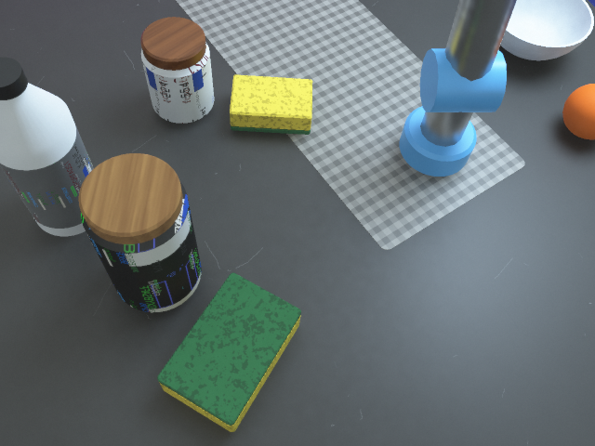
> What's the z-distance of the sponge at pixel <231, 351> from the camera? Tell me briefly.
Roughly 48 cm from the viewpoint.
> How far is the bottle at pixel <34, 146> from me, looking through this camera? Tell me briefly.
It's about 45 cm away.
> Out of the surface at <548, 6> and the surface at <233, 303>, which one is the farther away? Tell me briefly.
The surface at <548, 6> lies farther out.
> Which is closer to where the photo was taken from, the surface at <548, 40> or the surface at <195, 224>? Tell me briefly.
The surface at <195, 224>.
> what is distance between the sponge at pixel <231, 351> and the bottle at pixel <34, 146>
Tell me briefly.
roughly 22 cm
